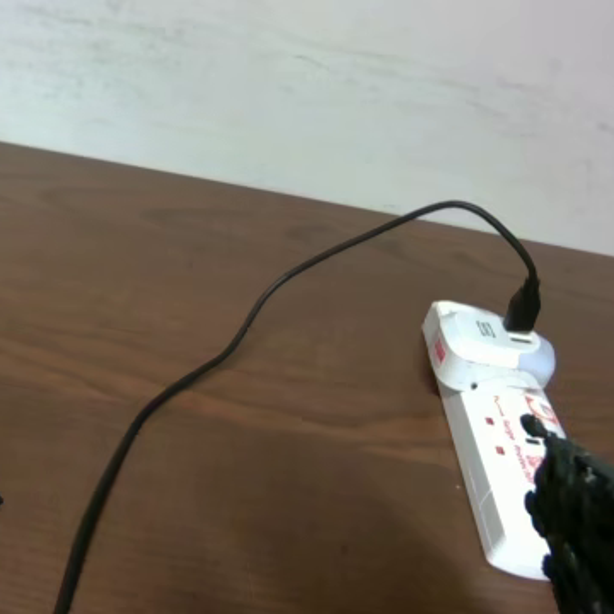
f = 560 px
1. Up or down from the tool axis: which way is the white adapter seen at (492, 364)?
Down
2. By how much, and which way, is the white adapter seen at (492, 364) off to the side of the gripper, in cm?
Right by 14.6 centimeters
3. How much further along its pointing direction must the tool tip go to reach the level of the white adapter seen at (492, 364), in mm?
About 211 millimeters
